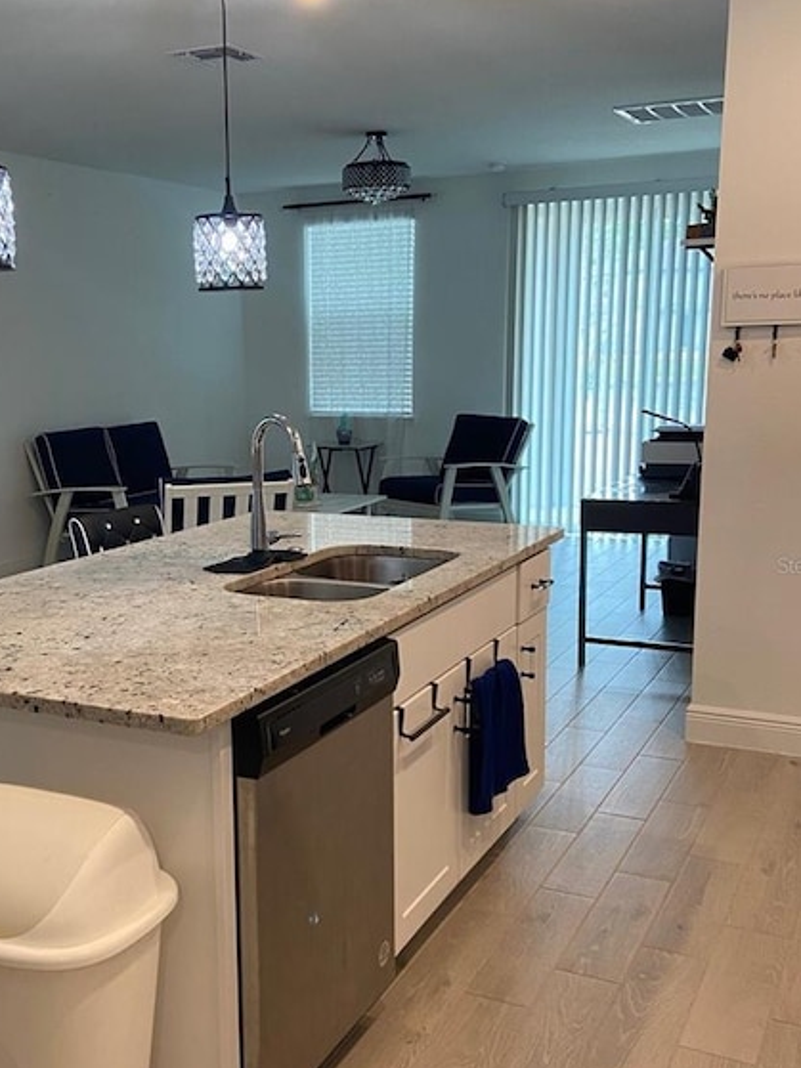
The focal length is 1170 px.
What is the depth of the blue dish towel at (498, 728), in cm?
273.4
